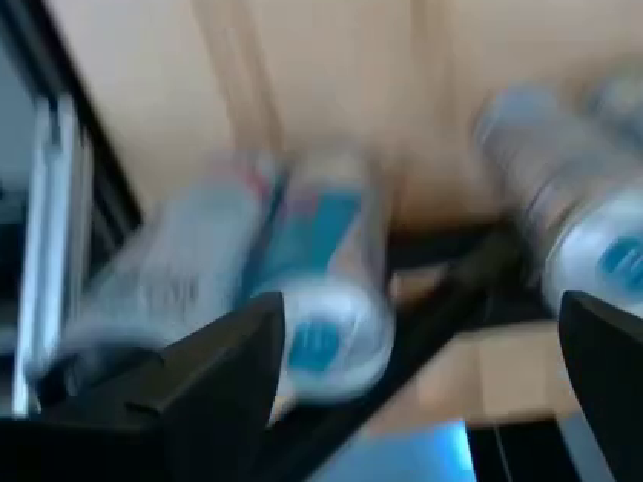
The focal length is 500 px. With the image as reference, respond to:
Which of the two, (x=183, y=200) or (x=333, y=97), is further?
(x=333, y=97)

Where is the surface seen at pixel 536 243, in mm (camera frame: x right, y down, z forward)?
(75, 1, 167)

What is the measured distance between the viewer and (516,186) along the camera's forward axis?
0.188m

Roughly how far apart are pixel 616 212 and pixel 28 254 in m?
0.251

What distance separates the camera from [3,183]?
1.029 ft

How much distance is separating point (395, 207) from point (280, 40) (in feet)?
0.365

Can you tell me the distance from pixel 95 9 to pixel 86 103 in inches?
1.92

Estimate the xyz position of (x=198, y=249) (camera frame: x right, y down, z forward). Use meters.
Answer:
(-0.044, 0.003, 0.189)

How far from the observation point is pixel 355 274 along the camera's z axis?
0.561ft

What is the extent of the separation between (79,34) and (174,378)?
0.804 ft

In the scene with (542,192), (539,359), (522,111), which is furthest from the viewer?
(539,359)

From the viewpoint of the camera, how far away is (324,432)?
0.191 meters

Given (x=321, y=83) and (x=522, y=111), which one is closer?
(x=522, y=111)

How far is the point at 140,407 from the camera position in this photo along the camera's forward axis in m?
0.064

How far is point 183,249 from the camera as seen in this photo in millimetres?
188

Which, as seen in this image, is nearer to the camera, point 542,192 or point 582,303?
point 582,303

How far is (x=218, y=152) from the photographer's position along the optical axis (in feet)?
0.937

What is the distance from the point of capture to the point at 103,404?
0.215ft

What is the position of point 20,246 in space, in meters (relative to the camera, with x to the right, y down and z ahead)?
(-0.186, 0.003, 0.336)

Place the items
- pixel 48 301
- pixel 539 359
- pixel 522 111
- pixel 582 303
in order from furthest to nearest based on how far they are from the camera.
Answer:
pixel 539 359 > pixel 48 301 > pixel 522 111 > pixel 582 303

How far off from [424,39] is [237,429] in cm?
21.7

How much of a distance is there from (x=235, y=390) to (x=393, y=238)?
0.226 metres

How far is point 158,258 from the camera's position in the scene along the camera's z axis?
18.2 centimetres
